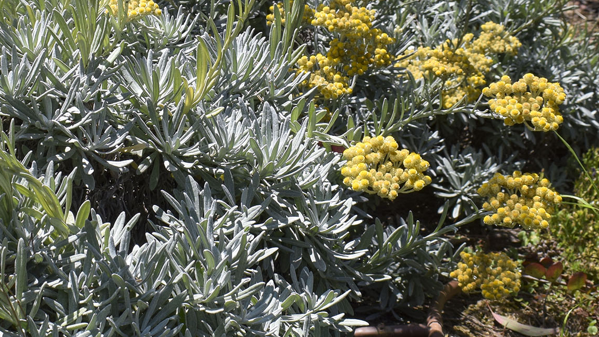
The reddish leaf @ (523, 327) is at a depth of 77.7 cm.
